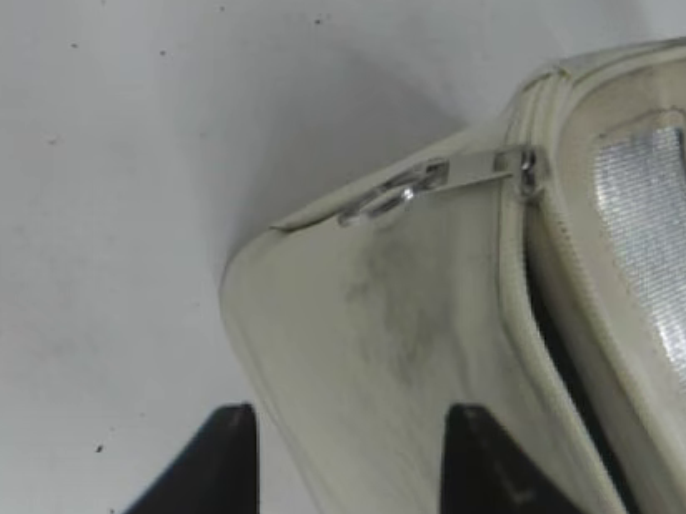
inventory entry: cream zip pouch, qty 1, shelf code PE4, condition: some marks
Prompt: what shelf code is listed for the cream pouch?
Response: PE4

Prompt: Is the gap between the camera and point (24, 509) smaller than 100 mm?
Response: No

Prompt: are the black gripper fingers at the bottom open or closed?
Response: the gripper fingers are open, with a gap between them.

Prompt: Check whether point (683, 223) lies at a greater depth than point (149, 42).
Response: No

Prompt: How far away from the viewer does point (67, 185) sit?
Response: 257 mm

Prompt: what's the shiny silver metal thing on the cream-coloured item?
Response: a zipper pull

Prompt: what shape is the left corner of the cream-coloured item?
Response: rounded

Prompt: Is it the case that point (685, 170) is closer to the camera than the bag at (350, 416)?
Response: Yes

